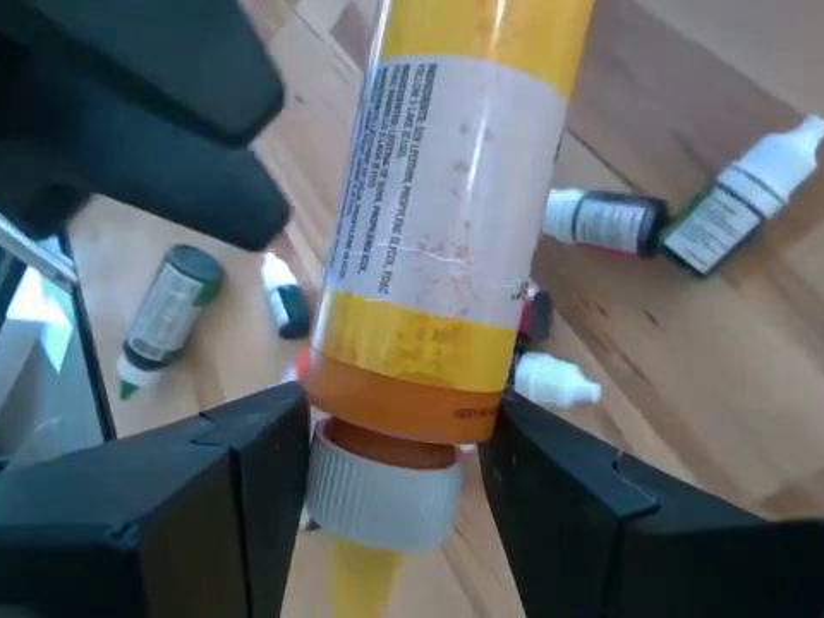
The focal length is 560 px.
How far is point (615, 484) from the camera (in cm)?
6.5
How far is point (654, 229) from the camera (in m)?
0.164
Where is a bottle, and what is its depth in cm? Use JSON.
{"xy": [745, 196], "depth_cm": 14.7}
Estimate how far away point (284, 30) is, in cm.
32.6
